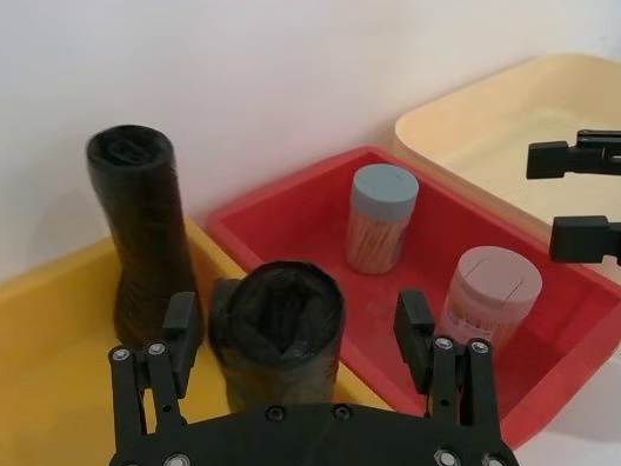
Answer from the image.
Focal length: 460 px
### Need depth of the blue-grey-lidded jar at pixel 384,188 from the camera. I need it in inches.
13.9 inches

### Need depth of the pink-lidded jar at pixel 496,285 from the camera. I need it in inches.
11.0 inches

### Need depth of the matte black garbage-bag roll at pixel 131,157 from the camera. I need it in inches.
9.3 inches

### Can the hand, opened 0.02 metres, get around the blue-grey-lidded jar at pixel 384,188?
nope

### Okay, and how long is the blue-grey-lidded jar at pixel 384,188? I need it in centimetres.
9.2 centimetres

